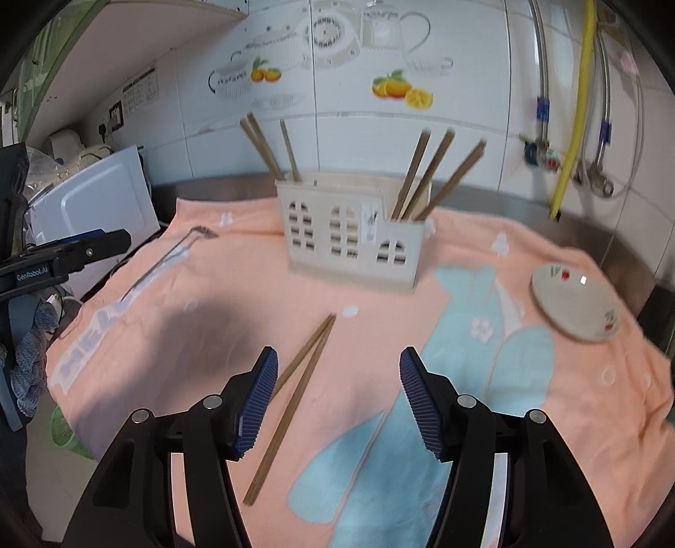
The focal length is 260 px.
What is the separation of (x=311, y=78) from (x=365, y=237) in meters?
0.306

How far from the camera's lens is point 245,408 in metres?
0.072

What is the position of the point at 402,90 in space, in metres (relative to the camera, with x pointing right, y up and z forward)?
(0.105, 0.313, 0.316)

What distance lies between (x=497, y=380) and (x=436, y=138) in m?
0.367

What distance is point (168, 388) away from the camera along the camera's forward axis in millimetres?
234

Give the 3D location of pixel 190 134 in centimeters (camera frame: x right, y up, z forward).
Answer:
(-33.4, 34.8, 44.6)

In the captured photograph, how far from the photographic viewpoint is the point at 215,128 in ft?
1.406

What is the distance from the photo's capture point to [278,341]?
29.2cm

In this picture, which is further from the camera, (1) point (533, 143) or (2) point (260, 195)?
(2) point (260, 195)

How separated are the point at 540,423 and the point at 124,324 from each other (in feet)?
1.558

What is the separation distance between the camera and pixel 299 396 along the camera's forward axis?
23.5cm

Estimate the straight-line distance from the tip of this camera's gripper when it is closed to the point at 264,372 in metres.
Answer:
0.045

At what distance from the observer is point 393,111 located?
1.131 ft

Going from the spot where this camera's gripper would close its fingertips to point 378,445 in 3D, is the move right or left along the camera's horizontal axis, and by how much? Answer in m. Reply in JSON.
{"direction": "right", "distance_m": 0.035}

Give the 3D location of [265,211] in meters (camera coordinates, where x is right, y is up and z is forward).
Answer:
(-0.141, 0.147, 0.480)

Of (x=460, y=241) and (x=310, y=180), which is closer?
(x=310, y=180)

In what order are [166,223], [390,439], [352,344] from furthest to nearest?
1. [166,223]
2. [352,344]
3. [390,439]

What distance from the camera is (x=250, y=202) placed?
1.614 feet

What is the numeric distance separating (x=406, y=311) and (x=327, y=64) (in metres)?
0.415

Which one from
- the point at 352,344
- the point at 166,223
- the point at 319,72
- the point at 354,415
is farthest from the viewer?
the point at 166,223

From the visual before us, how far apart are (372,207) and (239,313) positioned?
0.216m

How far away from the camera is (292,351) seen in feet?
0.922

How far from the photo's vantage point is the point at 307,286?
14.51 inches

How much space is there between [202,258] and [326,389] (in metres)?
0.344

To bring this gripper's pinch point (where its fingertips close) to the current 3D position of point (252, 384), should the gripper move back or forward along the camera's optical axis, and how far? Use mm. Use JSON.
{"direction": "back", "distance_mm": 46}

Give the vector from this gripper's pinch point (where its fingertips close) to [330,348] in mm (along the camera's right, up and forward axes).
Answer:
(-8, -33, 153)
